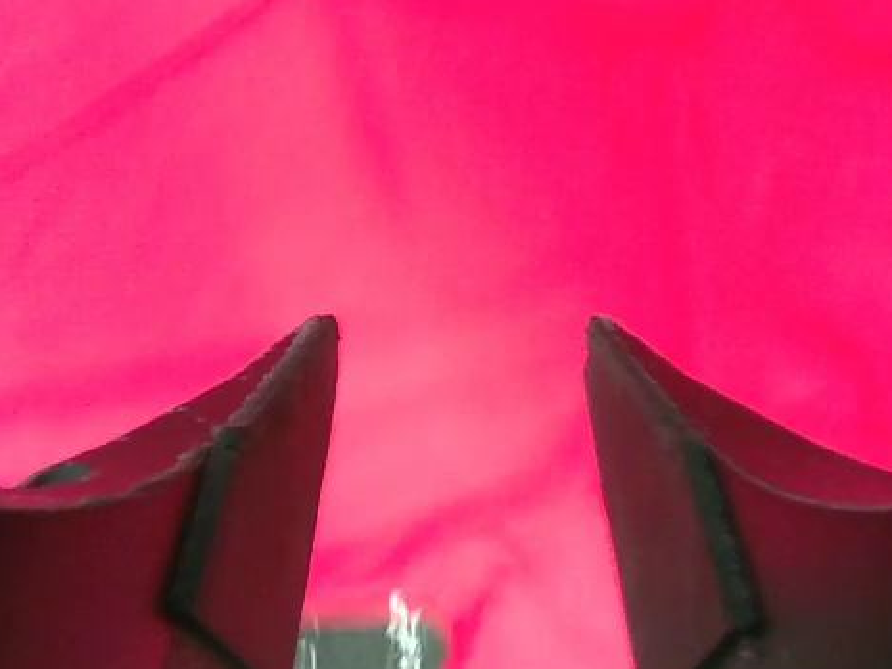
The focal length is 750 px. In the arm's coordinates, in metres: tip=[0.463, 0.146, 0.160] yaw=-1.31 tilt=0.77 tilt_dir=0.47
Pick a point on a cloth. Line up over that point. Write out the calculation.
Cloth: pixel (451, 62)
Spot straight below the gripper: (537, 244)
Gap right in the picture ≈ -0.031 m
Gap up in the picture ≈ 0.068 m
Picture right, in the arm's axes = (cos(yaw), sin(yaw)) = (cos(-1.31), sin(-1.31)) = (0.258, -0.966)
Picture up, in the arm's axes = (-sin(yaw), cos(yaw)) = (0.966, 0.258)
Move = gap right × picture right + gap up × picture up = -0.031 × (0.258, -0.966) + 0.068 × (0.966, 0.258) = (0.058, 0.047) m
Target = tip + move = (0.463, 0.146) + (0.058, 0.047) = (0.521, 0.193) m
Distance to move = √(0.058² + 0.047²) = 0.075 m
Lined up to begin with (within 0.02 m)? 0.075 ≥ 0.02, so no
